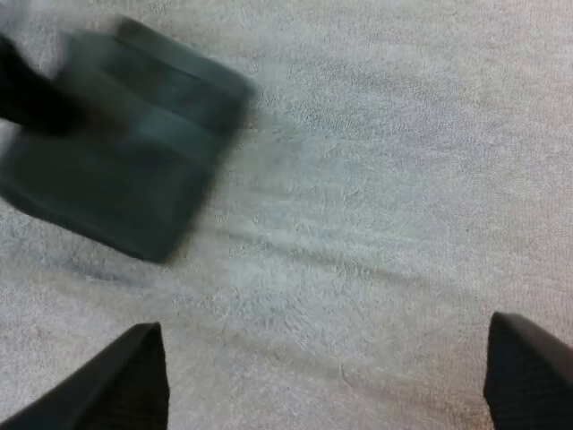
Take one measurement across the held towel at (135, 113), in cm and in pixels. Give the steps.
Actual span ≈ 18.2 cm
Endpoints: (74, 231), (174, 40)
Apparent span = √((174 - 74)² + (231 - 40)²) = 216 px
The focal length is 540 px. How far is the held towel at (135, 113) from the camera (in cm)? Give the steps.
Distance = focal length · actual span / apparent span = 540 · 18.2 / 216 = 45.5 cm
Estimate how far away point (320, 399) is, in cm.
36.0
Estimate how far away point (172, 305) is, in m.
0.402
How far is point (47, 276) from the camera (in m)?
0.431
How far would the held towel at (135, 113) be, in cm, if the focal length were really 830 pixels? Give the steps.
Distance = focal length · actual span / apparent span = 830 · 18.2 / 216 = 69.9 cm
